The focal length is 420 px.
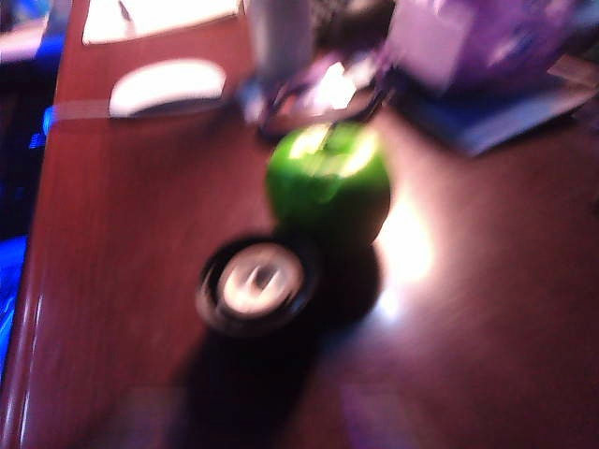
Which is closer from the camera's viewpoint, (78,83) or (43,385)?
(43,385)

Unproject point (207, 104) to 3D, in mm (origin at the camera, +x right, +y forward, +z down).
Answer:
(-99, 433, -121)

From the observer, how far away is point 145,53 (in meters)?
0.535

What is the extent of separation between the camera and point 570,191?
31.0 centimetres

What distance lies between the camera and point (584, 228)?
281mm

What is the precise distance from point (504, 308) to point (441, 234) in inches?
2.51

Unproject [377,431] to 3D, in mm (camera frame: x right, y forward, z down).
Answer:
(33, 195, 95)

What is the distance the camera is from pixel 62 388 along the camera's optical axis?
220mm

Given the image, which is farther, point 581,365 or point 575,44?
point 575,44

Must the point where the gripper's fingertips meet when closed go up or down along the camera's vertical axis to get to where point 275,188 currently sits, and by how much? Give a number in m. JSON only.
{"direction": "up", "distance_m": 0.057}

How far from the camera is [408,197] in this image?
1.032 feet

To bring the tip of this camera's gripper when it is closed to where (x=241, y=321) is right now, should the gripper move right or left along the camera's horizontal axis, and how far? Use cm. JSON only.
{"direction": "left", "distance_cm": 2.1}

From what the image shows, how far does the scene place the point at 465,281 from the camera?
25.5 centimetres

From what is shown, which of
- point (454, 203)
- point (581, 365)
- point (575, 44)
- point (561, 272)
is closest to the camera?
point (581, 365)

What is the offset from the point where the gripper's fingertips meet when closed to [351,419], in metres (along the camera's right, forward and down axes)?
(0.031, 0.104, 0.055)

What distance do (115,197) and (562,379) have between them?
1.038 ft

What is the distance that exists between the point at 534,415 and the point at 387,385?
0.220 ft

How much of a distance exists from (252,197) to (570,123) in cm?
28.5

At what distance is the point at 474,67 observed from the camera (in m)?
0.362

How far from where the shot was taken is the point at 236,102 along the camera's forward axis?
437mm

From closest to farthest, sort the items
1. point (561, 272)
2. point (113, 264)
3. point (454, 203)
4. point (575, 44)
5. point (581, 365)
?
point (581, 365), point (561, 272), point (113, 264), point (454, 203), point (575, 44)

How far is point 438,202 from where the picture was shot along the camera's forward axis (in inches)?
12.16

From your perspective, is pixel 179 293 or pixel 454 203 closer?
pixel 179 293

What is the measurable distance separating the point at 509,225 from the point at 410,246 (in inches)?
2.77

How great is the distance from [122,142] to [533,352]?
0.360 m

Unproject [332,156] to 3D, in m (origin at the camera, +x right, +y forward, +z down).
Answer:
(0.016, 0.241, -0.038)

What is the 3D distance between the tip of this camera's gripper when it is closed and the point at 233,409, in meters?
0.125
